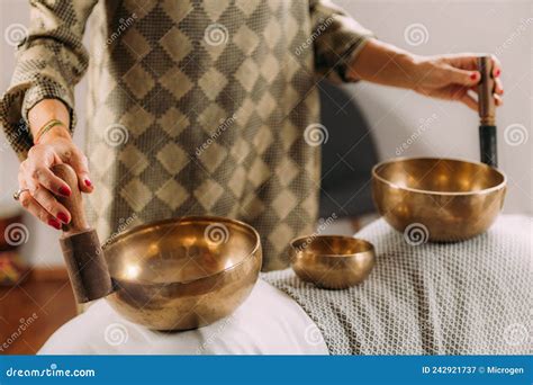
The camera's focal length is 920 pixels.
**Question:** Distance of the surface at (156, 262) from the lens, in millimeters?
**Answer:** 1473 mm

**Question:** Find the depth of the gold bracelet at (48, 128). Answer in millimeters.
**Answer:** 1391 mm

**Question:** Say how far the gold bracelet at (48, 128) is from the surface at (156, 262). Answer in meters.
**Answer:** 0.272 m

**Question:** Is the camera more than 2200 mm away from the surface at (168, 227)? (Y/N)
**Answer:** N

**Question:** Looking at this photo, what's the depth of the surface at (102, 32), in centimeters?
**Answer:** 171.2 cm

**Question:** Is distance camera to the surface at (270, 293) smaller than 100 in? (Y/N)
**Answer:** Y

